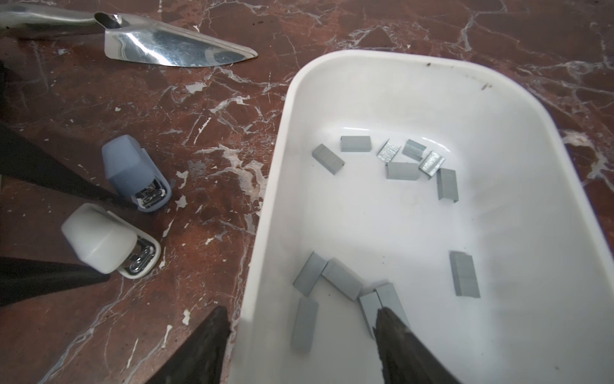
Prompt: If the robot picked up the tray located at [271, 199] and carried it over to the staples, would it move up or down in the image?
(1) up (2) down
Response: 2

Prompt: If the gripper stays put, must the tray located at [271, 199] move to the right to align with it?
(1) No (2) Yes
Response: 2

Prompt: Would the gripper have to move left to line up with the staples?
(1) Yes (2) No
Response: 2

